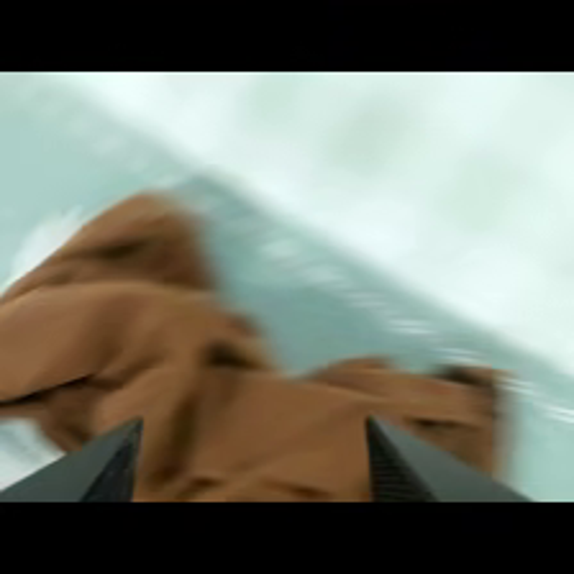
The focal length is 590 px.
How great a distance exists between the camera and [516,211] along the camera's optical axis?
308 millimetres

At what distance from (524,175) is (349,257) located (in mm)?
103

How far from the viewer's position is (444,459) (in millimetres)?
157

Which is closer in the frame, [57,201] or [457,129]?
[457,129]

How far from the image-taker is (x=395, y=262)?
34.3 cm

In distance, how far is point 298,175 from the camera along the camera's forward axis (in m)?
0.366

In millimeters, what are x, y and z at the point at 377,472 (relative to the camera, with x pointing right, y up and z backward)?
(40, -48, -184)

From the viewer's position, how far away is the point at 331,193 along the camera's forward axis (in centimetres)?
35.7

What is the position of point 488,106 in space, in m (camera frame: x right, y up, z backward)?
(0.124, 0.110, -0.306)

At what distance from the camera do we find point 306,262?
0.369 m

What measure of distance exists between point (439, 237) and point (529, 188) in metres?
0.050

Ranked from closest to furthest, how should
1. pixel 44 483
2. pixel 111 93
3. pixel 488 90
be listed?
1. pixel 44 483
2. pixel 488 90
3. pixel 111 93

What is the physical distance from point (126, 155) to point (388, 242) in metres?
0.211

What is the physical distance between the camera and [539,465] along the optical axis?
31.7cm

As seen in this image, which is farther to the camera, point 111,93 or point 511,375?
point 111,93

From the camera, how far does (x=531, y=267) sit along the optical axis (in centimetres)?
30.9

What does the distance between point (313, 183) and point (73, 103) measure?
0.222 meters

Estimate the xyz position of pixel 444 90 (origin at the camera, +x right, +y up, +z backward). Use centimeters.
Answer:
(10.5, 12.2, -31.5)

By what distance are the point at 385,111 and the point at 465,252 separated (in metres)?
0.091

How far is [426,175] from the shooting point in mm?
327

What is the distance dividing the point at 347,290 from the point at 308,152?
0.088 meters

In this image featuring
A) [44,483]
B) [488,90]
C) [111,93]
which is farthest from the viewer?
[111,93]
